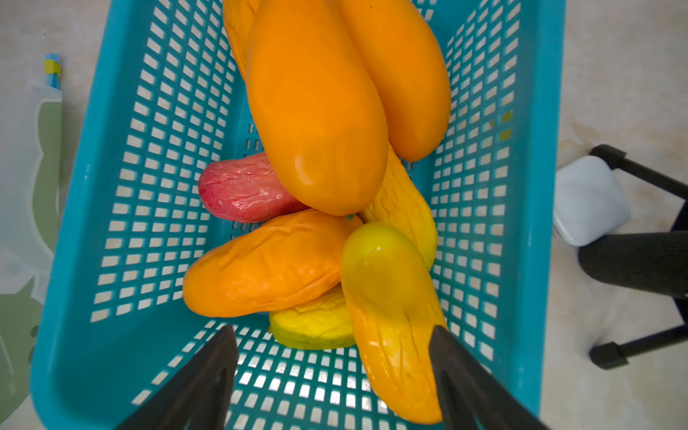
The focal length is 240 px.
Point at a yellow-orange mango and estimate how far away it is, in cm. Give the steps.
Position in the image: (390, 298)
Opposite edges: (355, 338), (442, 310)
Apparent size = sqrt((442 - 355)^2 + (338 - 310)^2) = 91 px
Physical size ≈ 4.9 cm
Distance = focal length * physical size / apparent size = 240 * 4.9 / 91 = 12.9 cm
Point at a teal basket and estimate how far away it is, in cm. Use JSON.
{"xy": [112, 148], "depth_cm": 14.3}
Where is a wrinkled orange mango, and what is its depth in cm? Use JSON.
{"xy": [267, 264], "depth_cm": 15.6}
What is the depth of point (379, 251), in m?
0.126
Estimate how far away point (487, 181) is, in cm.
15.2
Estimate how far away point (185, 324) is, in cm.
19.6
